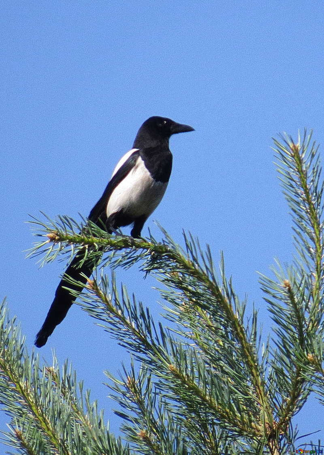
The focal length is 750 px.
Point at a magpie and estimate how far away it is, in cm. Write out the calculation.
Position in the image: (122, 204)
Edges: (37, 346), (173, 122)
Span in the image = sqrt((173 - 37)**2 + (346 - 122)**2) = 262 px
Physical span ~ 41.5 cm
Depth = focal length * physical span / span in the image = 750 * 41.5 / 262 = 118.8 cm
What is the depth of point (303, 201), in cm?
68.6
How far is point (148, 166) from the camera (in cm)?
118.5
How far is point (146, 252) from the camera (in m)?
0.751
